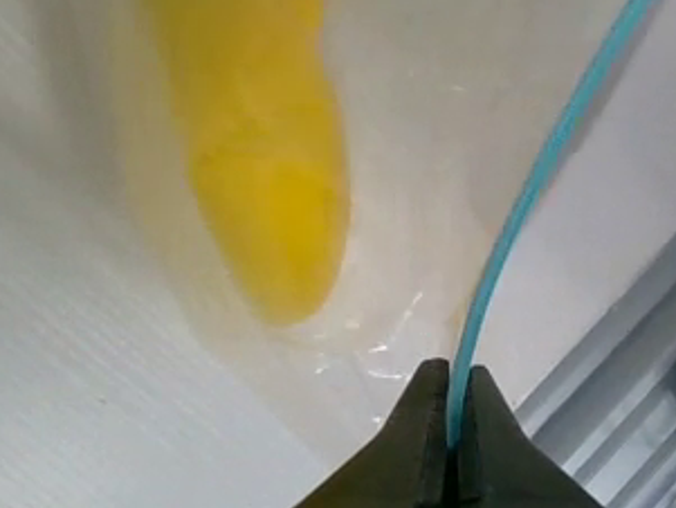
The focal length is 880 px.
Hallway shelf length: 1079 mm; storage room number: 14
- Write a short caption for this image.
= Close-up from a gripper camera
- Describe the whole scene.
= Dark gripper jaws at the bottom of the view meet around a thin teal cord that runs up to the top right. Behind them, a rounded yellow shape sits in or under a translucent, shiny material against a pale surface. Grey parallel slats show in the lower right corner.
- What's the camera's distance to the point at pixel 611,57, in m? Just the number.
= 0.350
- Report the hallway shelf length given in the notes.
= 1079 mm
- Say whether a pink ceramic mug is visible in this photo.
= No, there is no pink ceramic mug in view.
